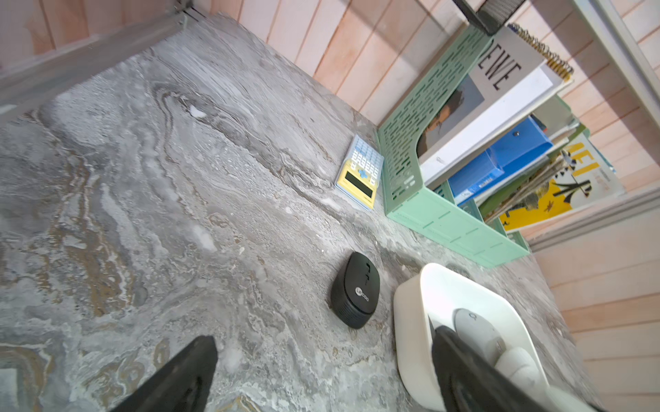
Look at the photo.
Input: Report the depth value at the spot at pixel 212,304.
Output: Approximately 0.216 m
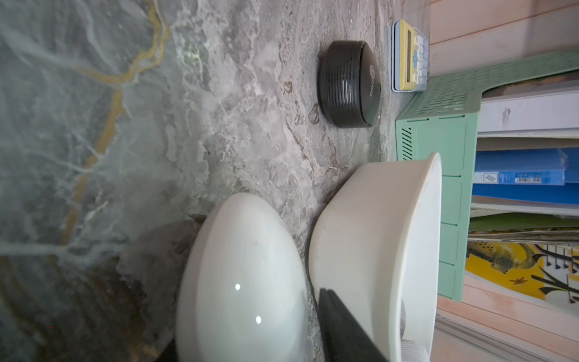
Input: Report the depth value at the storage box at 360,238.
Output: Approximately 0.138 m
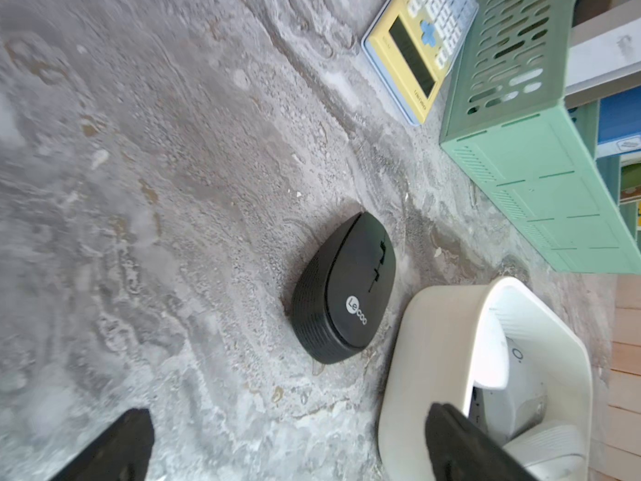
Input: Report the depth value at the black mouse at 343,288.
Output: Approximately 0.180 m
